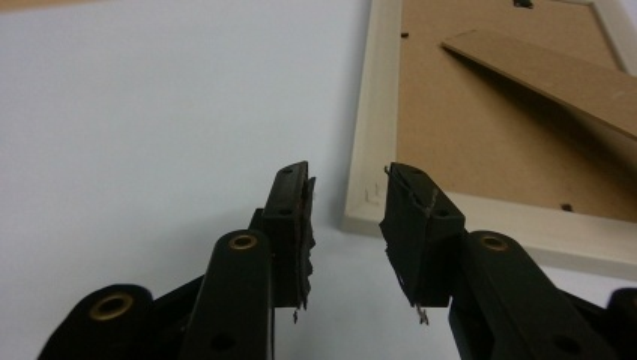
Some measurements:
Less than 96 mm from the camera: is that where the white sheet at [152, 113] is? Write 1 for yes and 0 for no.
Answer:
0
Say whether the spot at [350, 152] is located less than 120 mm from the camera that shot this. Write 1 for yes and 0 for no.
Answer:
0
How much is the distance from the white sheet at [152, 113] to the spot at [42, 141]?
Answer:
Roughly 61 mm.
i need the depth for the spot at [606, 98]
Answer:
Roughly 173 mm.
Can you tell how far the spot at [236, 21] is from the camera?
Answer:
Roughly 254 mm.
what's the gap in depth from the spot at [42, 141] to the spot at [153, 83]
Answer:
Roughly 28 mm.
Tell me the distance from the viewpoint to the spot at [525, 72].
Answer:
Roughly 202 mm.
